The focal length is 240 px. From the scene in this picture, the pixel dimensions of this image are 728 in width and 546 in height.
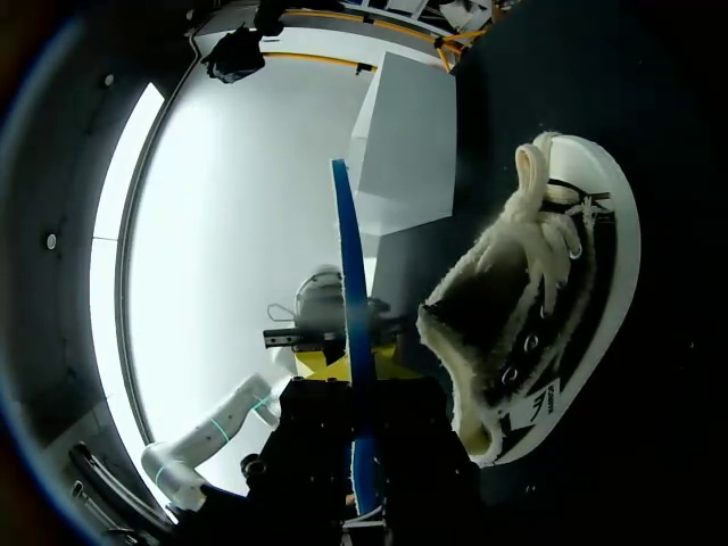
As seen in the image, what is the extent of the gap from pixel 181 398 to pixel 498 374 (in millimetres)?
2157

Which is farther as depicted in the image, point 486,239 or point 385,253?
point 385,253

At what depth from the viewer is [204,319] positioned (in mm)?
1343

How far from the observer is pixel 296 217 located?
4.740 feet

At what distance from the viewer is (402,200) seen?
1.012ft

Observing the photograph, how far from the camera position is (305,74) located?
4.292ft

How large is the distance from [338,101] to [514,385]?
1.808 meters

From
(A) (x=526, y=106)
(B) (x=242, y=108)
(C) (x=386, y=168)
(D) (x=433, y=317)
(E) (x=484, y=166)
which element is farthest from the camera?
(B) (x=242, y=108)

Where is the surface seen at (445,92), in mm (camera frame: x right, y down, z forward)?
(137, -307, 316)

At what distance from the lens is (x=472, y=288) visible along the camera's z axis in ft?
0.408

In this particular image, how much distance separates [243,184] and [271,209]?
0.271 m

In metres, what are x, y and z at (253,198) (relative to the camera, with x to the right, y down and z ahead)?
(-0.726, -0.462, 1.383)

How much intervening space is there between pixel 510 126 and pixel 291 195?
1413 mm

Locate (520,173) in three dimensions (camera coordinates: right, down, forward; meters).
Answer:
(0.085, -0.053, 0.105)

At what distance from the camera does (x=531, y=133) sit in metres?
0.172

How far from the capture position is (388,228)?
1.728 feet

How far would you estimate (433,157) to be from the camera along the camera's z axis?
1.031ft

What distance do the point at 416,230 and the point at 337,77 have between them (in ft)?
5.395

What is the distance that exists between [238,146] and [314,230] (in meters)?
0.836

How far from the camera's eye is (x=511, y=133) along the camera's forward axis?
0.203m

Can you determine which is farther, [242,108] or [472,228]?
[242,108]

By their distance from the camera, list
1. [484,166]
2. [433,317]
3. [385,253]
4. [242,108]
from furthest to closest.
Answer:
[242,108] > [385,253] > [484,166] > [433,317]

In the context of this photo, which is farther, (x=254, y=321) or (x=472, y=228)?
(x=254, y=321)
